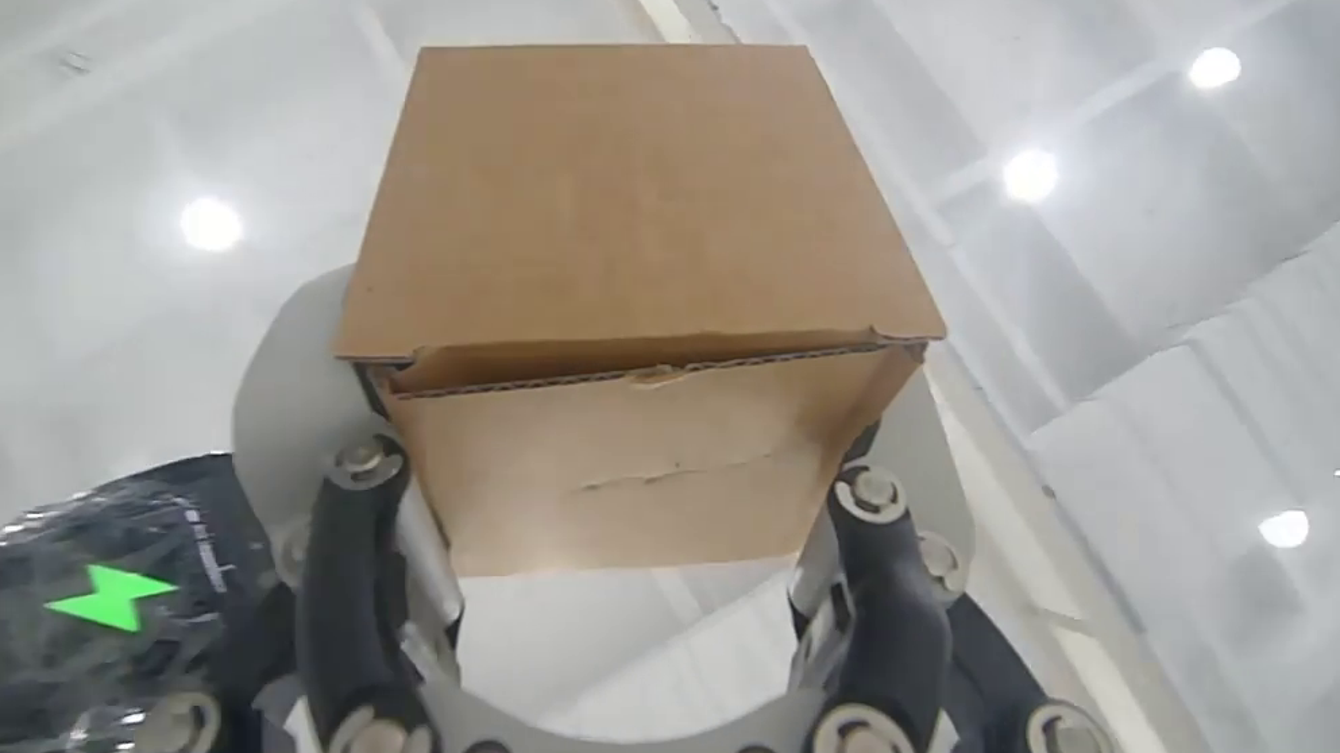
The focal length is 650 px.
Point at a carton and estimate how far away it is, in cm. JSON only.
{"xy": [632, 307], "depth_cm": 8.5}
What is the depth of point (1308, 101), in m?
4.70
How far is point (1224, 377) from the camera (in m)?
4.62
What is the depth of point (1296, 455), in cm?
444.7
